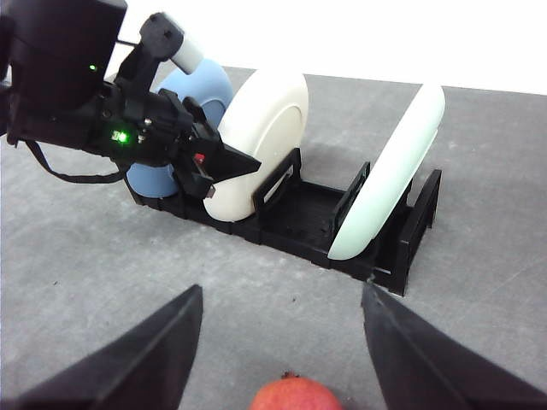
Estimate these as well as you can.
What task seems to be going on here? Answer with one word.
Racking

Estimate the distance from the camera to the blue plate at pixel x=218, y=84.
457 millimeters.

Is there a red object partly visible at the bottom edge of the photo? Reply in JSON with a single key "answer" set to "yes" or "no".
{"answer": "yes"}

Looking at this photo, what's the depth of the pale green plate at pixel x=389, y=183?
298 millimeters.

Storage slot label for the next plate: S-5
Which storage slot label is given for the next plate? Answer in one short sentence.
The next plate's storage slot label is S-5.

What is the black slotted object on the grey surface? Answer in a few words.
A dish rack

